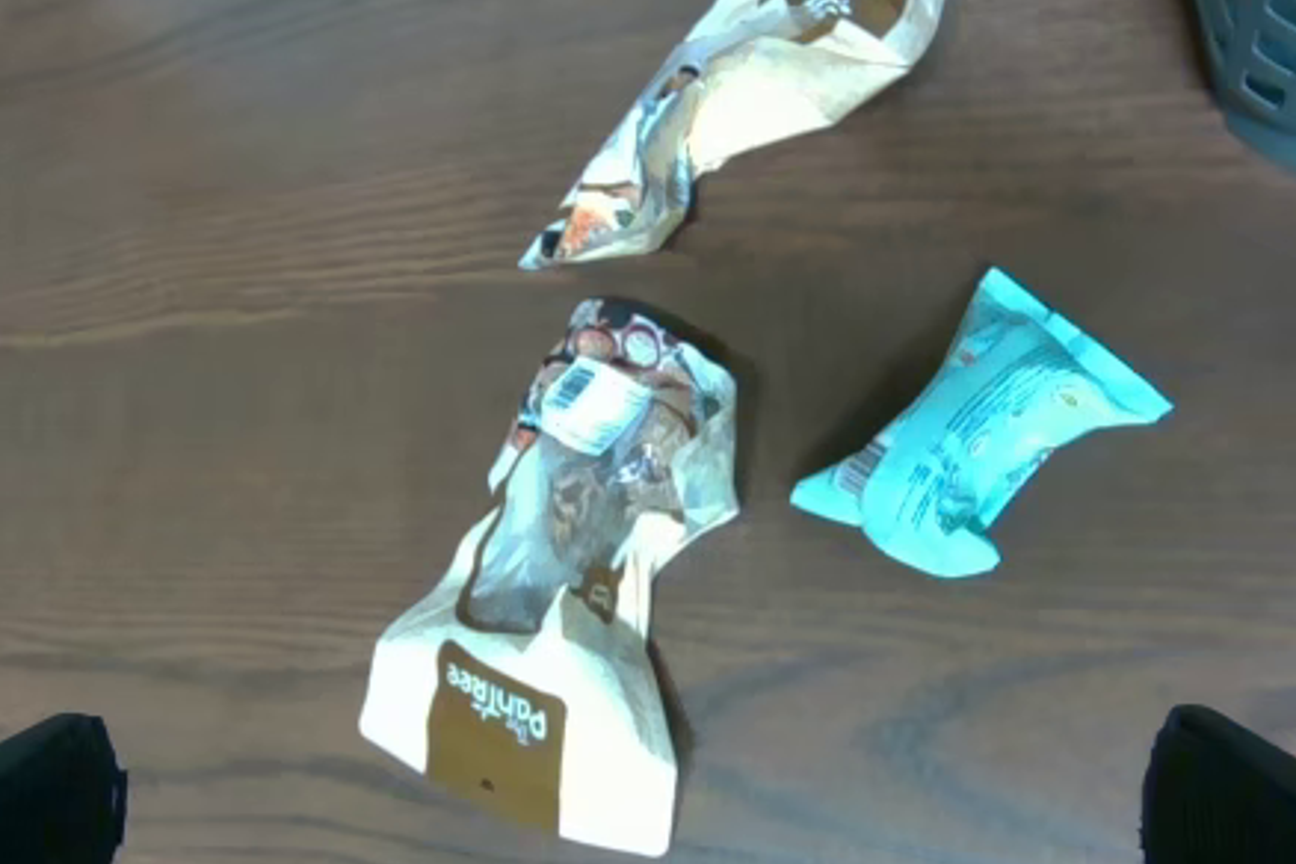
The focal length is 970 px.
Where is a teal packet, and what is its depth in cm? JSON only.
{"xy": [1028, 386], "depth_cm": 34.8}
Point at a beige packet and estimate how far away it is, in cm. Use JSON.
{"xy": [516, 702], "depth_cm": 37.7}
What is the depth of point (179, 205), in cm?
58.3
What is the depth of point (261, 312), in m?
0.535
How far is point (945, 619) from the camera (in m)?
0.373
